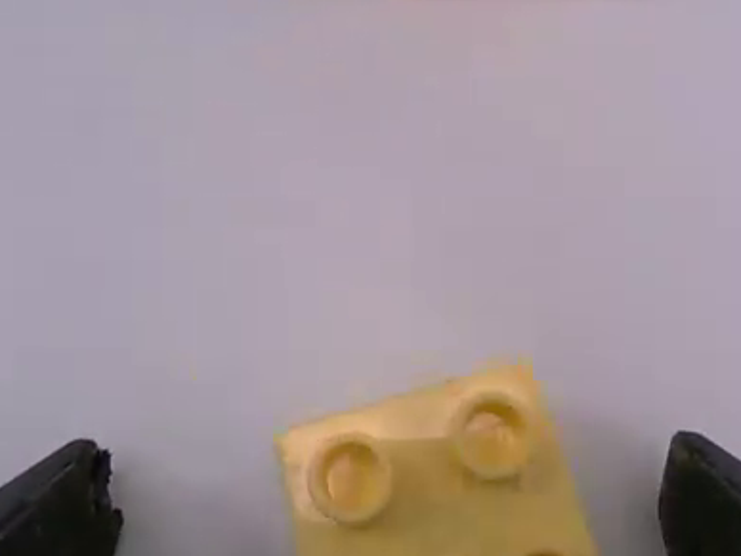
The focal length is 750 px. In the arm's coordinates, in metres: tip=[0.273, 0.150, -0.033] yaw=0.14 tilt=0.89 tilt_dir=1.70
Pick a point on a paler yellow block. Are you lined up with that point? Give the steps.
Paler yellow block: at (445, 541)
Spot straight below the gripper: (387, 480)
Gap right in the image: about 0.007 m
Gap up in the image: about -0.007 m
Image right, in the arm's axes = (cos(yaw), sin(yaw)) = (cos(0.14), sin(0.14)) = (0.990, 0.140)
Image up, in the arm's axes = (-sin(yaw), cos(yaw)) = (-0.140, 0.990)
Move = gap right * image right + gap up * image up = 0.007 * (0.990, 0.140) + (-0.007) * (-0.140, 0.990) = (0.008, -0.006) m
Target = tip + move = (0.273, 0.150) + (0.008, -0.006) = (0.281, 0.144) m
Distance to move = sqrt(0.008^2 + (-0.006)^2) = 0.010 m
Lined up (within 0.02 m)? 0.010 < 0.02, so yes
